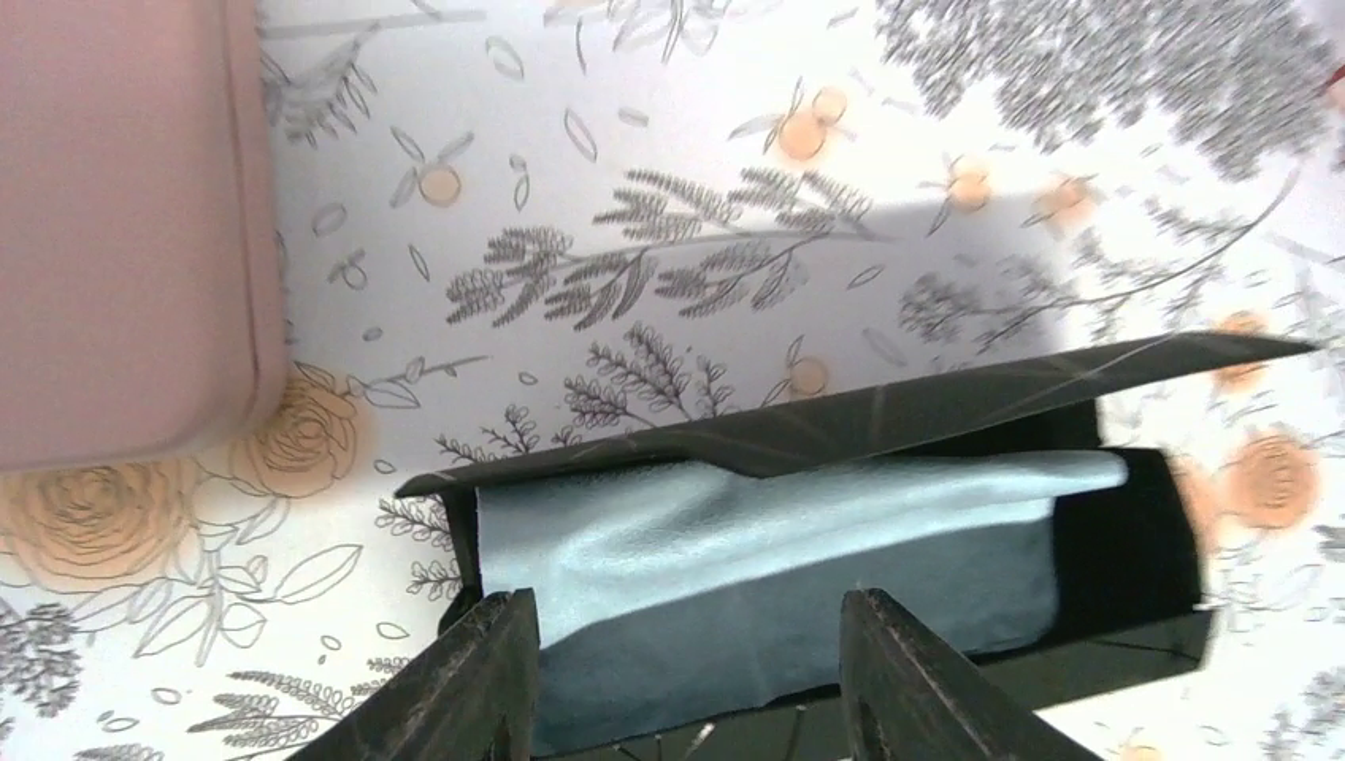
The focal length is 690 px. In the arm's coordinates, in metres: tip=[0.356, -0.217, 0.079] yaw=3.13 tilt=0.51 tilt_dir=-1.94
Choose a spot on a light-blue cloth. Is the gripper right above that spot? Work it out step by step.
Light-blue cloth: at (689, 563)
Where the gripper would land: (650, 565)
Gap right in the picture ~ 0.009 m
Gap up in the picture ~ -0.002 m
Picture right, in the arm's axes = (cos(yaw), sin(yaw)) = (cos(3.13), sin(3.13)) = (-1.000, 0.012)
Picture up, in the arm's axes = (-sin(yaw), cos(yaw)) = (-0.012, -1.000)
Move = gap right * picture right + gap up * picture up = 0.009 * (-1.000, 0.012) + (-0.002) * (-0.012, -1.000) = (-0.009, 0.002) m
Goal = tip + move = (0.356, -0.217) + (-0.009, 0.002) = (0.347, -0.215) m
Length of the move = sqrt((-0.009)**2 + 0.002**2) = 0.009 m
Lined up (within 0.02 m)? 0.009 < 0.02, so yes
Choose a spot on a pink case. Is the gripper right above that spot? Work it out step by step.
Pink case: at (141, 317)
Where the gripper would land: (650, 565)
Gap right in the picture ~ -0.090 m
Gap up in the picture ~ 0.047 m
Picture right, in the arm's axes = (cos(yaw), sin(yaw)) = (cos(3.13), sin(3.13)) = (-1.000, 0.012)
Picture up, in the arm's axes = (-sin(yaw), cos(yaw)) = (-0.012, -1.000)
Move = gap right * picture right + gap up * picture up = -0.090 * (-1.000, 0.012) + 0.047 * (-0.012, -1.000) = (0.089, -0.048) m
Goal = tip + move = (0.356, -0.217) + (0.089, -0.048) = (0.445, -0.265) m
Length of the move = sqrt(0.089**2 + (-0.048)**2) = 0.101 m
Lined up (within 0.02 m)? 0.101 >= 0.02, so no
